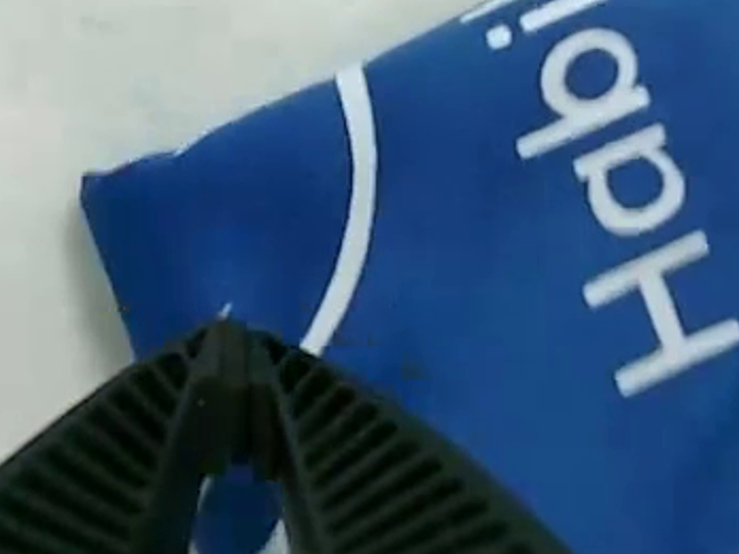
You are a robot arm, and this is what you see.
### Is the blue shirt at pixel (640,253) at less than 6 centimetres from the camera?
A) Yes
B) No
B) No

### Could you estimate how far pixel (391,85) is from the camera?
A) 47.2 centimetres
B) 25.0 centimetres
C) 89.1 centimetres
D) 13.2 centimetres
D) 13.2 centimetres

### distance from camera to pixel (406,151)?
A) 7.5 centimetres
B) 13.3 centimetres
B) 13.3 centimetres

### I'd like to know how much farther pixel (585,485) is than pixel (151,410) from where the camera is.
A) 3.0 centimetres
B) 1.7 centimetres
A) 3.0 centimetres

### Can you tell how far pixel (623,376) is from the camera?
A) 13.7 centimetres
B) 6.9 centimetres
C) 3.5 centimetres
A) 13.7 centimetres

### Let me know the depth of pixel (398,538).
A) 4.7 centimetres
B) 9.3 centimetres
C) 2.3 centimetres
B) 9.3 centimetres

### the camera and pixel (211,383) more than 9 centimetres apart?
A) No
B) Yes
B) Yes

